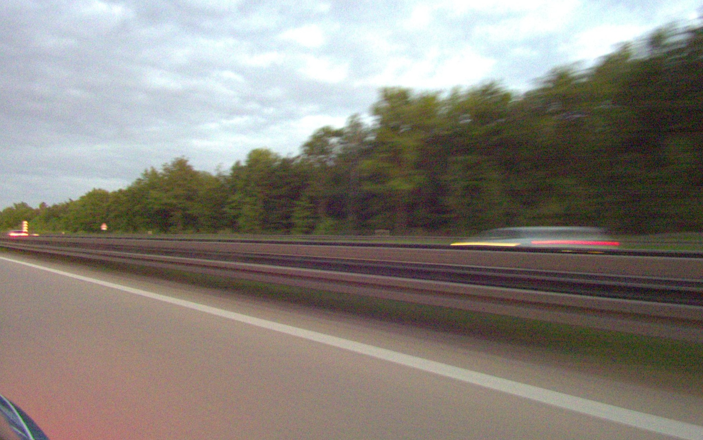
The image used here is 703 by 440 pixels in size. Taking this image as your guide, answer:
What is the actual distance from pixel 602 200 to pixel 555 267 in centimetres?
3559

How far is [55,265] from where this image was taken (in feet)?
57.1

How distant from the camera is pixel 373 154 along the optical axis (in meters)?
55.2

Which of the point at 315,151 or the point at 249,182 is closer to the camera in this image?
the point at 315,151

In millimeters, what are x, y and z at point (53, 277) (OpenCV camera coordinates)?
(-9976, 1859, 12910)

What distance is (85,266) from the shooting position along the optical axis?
15.9 meters

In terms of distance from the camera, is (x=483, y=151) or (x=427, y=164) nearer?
(x=483, y=151)

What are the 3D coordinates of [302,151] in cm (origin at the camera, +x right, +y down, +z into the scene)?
(-760, -1010, 6055)

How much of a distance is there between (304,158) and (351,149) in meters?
9.30

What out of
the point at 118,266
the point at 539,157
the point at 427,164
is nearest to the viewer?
the point at 118,266

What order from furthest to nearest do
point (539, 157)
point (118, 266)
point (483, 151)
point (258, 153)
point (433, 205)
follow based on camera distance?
point (258, 153), point (433, 205), point (483, 151), point (539, 157), point (118, 266)

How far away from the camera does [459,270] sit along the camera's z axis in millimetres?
7299

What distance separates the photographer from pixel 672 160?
31866mm

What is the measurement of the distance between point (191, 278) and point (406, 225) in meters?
40.7

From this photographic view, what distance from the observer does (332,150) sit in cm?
6139

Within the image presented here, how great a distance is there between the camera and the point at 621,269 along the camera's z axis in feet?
13.5

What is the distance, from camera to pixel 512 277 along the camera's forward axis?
21.6 ft

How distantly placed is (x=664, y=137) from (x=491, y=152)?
15.1 metres

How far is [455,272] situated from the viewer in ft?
21.0

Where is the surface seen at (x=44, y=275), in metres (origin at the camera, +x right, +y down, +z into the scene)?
(-10.80, 1.89, 13.58)

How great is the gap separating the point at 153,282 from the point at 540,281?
989 cm

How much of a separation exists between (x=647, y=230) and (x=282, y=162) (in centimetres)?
5100
